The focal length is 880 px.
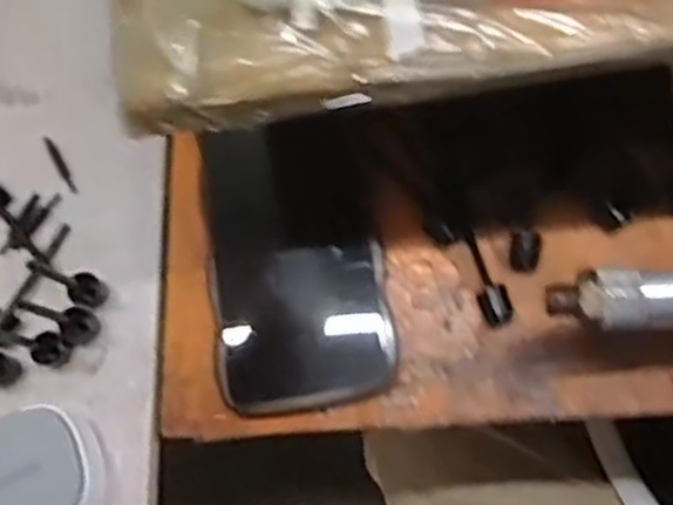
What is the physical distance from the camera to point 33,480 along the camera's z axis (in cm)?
39.3

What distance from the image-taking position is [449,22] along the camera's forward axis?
28.0 centimetres

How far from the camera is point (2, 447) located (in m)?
0.39

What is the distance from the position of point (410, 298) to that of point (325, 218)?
0.10 meters

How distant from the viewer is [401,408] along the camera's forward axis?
1.317 ft

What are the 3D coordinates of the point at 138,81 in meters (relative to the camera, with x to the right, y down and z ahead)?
(-0.064, -0.057, 0.298)

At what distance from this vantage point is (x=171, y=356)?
42.5cm

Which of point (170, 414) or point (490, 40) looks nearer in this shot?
point (490, 40)

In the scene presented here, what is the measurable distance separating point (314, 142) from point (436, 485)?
22.6cm

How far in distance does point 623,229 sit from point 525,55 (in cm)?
15.1

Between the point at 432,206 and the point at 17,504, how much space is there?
21.6 centimetres

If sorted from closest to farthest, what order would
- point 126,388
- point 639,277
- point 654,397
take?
1. point 639,277
2. point 654,397
3. point 126,388

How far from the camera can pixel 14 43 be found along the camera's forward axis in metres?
0.48

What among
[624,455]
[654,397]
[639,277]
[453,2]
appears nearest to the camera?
[453,2]

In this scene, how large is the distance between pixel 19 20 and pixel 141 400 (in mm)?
213

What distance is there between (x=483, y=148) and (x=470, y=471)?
0.756 ft

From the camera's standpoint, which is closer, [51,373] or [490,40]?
[490,40]

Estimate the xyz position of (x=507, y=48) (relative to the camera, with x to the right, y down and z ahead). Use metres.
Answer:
(0.056, -0.067, 0.280)

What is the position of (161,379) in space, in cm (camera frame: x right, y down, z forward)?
(-8.0, 5.8, 42.7)

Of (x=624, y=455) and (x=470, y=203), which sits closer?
(x=470, y=203)

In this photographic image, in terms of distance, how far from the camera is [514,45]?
0.28 m

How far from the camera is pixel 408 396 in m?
0.40

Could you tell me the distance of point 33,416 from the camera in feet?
1.30
